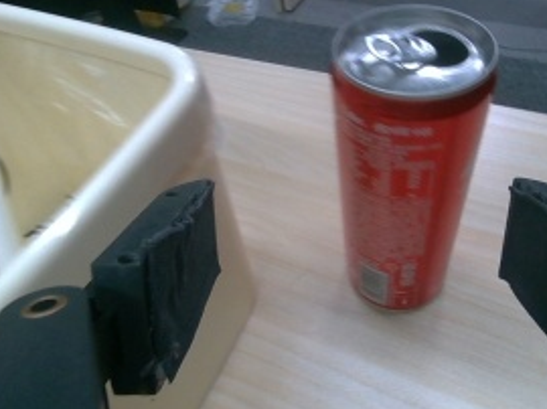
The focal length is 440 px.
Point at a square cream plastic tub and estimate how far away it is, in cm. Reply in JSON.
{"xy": [92, 94], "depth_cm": 19.6}
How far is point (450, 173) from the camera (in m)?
0.157
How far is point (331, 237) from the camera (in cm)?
27.4
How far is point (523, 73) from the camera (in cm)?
135.9
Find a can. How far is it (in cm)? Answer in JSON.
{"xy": [414, 51], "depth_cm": 14.8}
